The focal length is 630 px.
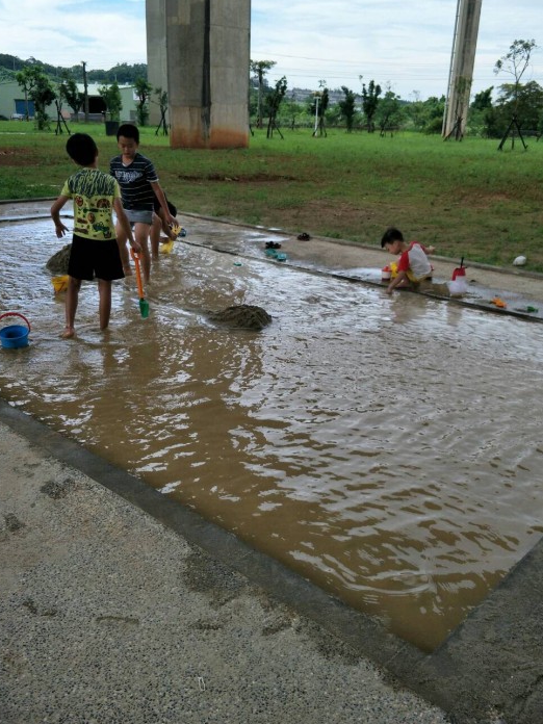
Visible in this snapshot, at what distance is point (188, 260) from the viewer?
8.04m

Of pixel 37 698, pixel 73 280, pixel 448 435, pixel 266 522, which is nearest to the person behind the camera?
pixel 37 698

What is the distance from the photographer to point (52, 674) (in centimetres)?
196

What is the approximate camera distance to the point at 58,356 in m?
4.83

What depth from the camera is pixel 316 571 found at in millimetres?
2584

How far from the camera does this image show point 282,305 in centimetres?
639

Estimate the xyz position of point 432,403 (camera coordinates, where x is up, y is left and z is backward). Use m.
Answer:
(-0.28, -1.08, -4.23)

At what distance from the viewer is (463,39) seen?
4171 centimetres

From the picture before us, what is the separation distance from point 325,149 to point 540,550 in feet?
93.0

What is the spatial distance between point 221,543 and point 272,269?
18.0 ft

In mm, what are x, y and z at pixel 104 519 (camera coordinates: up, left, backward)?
(-677, 717, -2730)

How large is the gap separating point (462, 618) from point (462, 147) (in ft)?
111

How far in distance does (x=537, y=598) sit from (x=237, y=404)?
2216 mm

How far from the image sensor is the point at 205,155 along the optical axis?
23556mm

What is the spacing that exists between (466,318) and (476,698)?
184 inches

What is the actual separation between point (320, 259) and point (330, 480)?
546 centimetres

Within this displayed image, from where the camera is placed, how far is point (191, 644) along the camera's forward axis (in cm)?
208

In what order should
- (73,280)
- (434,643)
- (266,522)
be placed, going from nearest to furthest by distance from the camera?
(434,643)
(266,522)
(73,280)

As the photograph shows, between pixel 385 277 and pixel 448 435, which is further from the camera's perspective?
pixel 385 277

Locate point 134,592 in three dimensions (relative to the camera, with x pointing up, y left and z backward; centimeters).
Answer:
(-84, 50, -230)

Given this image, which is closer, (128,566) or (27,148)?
(128,566)

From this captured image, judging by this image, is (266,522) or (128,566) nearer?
(128,566)

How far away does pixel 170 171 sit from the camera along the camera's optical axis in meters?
18.1
